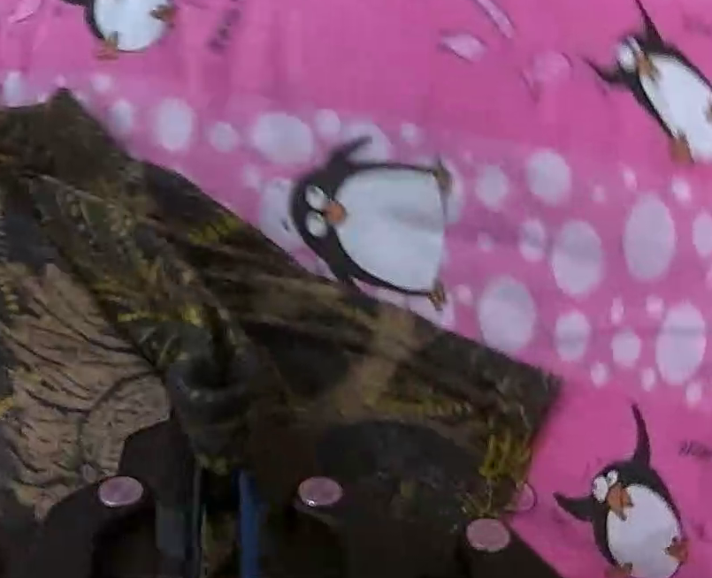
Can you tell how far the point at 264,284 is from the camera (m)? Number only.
0.153
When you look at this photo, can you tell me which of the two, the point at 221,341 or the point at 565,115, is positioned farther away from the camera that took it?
point at 565,115
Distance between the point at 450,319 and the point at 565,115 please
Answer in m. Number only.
0.070
